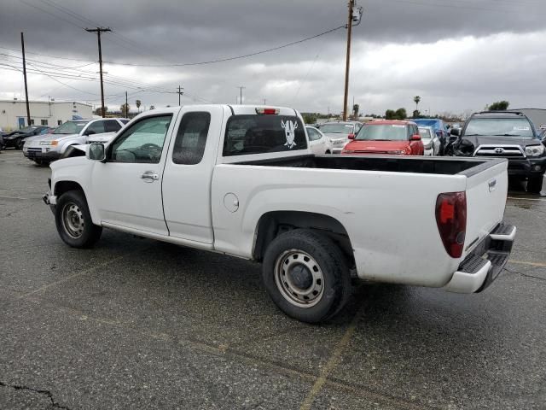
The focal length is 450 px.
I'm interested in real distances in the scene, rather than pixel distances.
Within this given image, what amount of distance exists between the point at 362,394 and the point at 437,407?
0.44 meters

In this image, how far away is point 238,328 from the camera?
146 inches

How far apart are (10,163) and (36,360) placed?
60.7ft

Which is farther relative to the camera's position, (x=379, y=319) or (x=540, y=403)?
(x=379, y=319)

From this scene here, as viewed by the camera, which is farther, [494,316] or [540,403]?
[494,316]

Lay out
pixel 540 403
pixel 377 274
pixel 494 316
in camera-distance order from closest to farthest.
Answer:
pixel 540 403, pixel 377 274, pixel 494 316

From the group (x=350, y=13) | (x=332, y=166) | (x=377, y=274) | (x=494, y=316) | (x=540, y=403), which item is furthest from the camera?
(x=350, y=13)

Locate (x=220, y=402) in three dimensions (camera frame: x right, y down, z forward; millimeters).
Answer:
(-318, 1198, 2725)

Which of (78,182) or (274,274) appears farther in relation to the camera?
(78,182)

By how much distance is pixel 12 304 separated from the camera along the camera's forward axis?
415 centimetres

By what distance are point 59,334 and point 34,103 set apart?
279 ft

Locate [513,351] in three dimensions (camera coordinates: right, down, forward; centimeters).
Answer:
(179, 109, 334)

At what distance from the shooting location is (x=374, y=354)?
331cm

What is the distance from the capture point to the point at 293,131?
17.4ft

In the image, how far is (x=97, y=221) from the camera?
5.43 meters

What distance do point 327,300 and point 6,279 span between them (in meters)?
3.51

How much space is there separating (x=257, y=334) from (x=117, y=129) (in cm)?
1637

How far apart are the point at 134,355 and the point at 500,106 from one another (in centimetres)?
6717

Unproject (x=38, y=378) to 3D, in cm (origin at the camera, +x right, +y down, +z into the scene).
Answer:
(-154, 114, 296)

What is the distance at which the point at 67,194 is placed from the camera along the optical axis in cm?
575

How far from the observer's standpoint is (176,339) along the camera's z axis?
351cm

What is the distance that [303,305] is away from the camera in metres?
3.76

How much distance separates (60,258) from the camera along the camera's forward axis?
5566 millimetres
